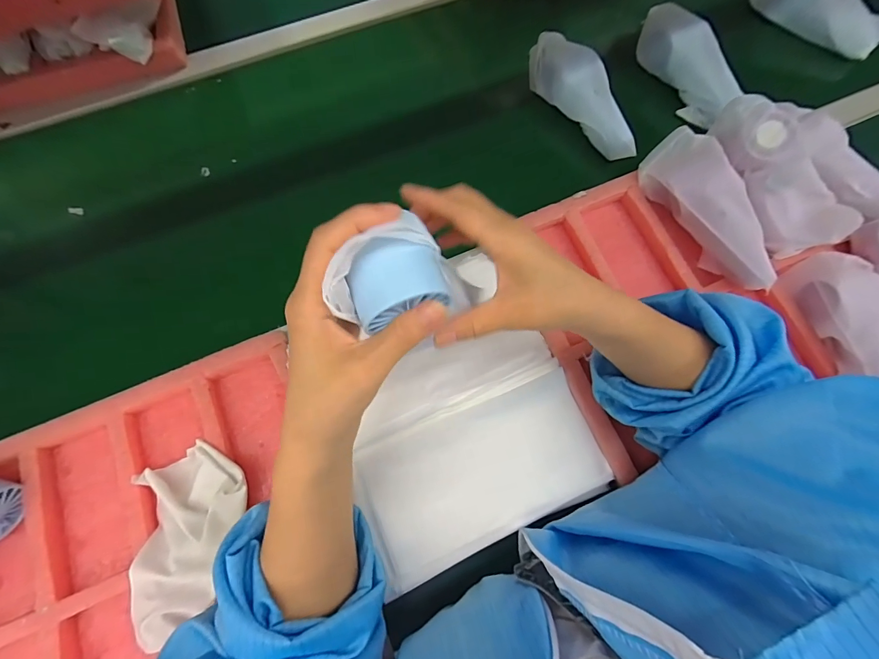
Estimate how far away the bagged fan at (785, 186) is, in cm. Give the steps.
Edges: (751, 94), (828, 244)
True size ~ 18.9 cm
Size in the image = sqrt((828 - 751)**2 + (244 - 94)**2) = 169 px
Focal length ~ 390 px
Depth = focal length * true size / size in the image = 390 * 18.9 / 169 = 43.6 cm
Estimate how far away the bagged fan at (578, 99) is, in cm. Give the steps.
Edges: (529, 52), (636, 150)
True size ~ 19.1 cm
Size in the image = sqrt((636 - 529)**2 + (150 - 52)**2) = 145 px
Depth = focal length * true size / size in the image = 390 * 19.1 / 145 = 51.4 cm
